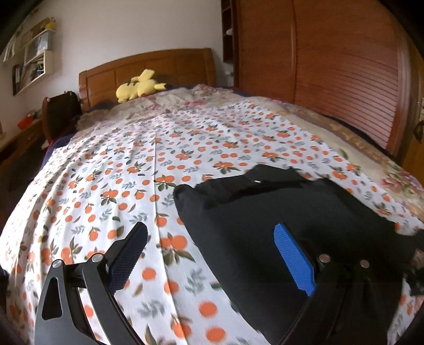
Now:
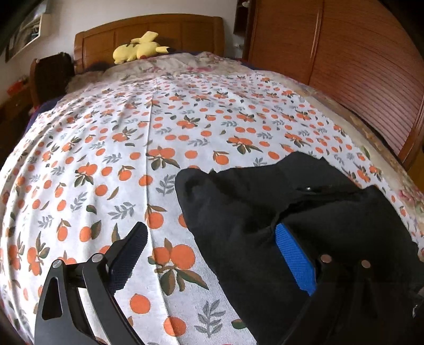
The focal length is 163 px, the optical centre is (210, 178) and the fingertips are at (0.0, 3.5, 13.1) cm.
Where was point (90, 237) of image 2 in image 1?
[116, 236]
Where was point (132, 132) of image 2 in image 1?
[142, 165]
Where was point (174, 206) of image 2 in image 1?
[174, 212]
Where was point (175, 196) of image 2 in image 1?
[174, 206]
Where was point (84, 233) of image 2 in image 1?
[111, 234]
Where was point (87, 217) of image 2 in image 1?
[113, 224]
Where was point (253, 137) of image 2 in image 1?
[234, 160]
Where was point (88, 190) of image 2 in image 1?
[112, 207]
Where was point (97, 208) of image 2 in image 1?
[120, 218]
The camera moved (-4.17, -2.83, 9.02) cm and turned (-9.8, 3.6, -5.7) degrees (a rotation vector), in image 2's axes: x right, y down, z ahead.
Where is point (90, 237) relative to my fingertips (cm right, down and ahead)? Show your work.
In image 1: (116, 236)
Lens distortion: too large to triangulate
Depth by eye ≈ 14.4 cm
Right of the camera ≈ -14.1 cm
Down from the camera ≈ 6.8 cm
From the fingertips = (right, down, depth) - fingertips = (-14.1, 6.8, 14.4) - (0.0, 3.5, 13.1) = (-14.1, 3.3, 1.3) cm
Between the fingers? no
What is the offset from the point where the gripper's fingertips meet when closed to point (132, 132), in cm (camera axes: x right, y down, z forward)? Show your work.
In image 1: (142, 165)
Lens distortion: too large to triangulate
Depth by eye ≈ 30.0 cm
Right of the camera ≈ -16.2 cm
Down from the camera ≈ -9.6 cm
From the fingertips = (right, down, depth) - fingertips = (-16.2, -9.6, 30.0) - (0.0, 3.5, 13.1) = (-16.2, -13.1, 16.9) cm
Between the fingers? no
